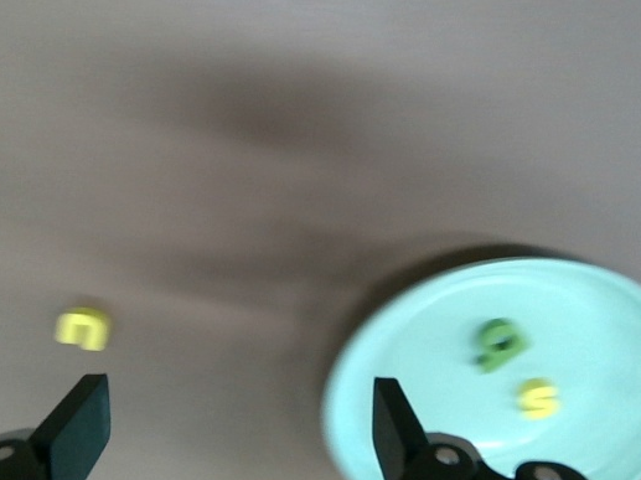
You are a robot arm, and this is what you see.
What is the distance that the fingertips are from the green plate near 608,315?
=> 0.221 meters.
